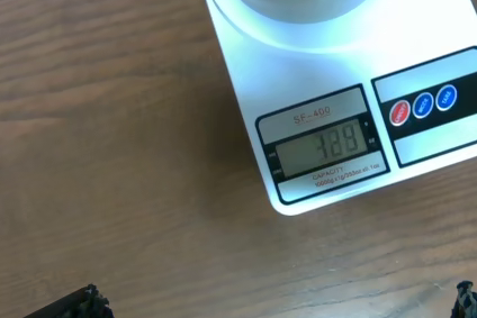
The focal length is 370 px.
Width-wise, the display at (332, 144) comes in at 0.020 meters.
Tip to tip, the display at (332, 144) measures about 0.051 meters.
